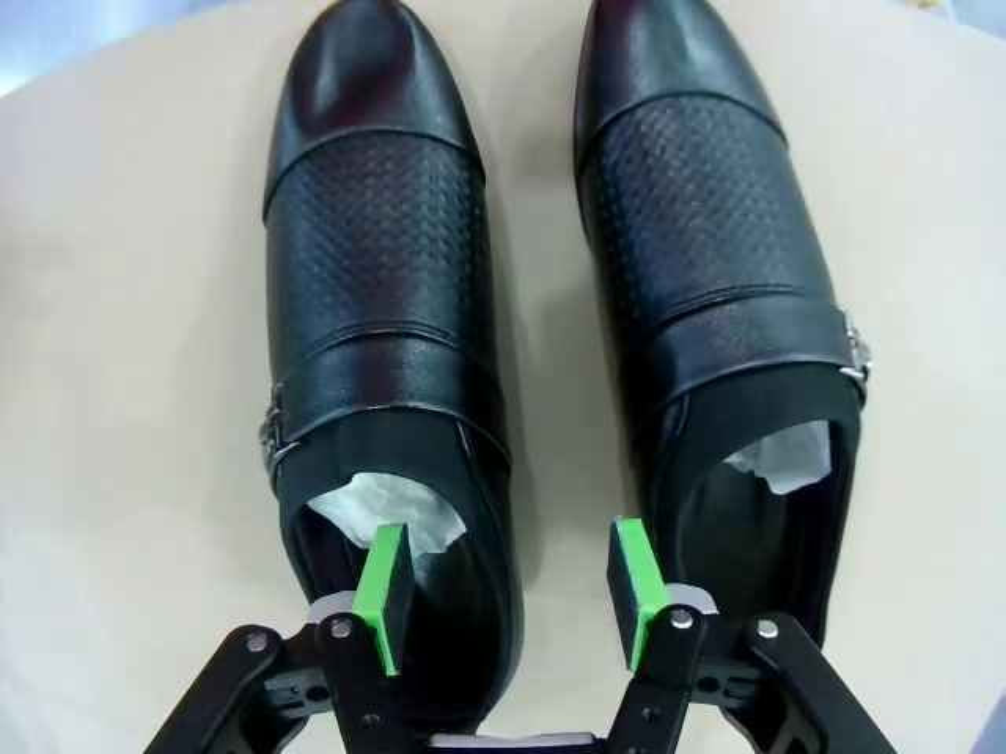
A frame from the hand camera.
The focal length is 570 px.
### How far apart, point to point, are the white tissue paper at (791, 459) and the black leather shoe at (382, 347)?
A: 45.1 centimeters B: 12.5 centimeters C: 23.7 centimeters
B

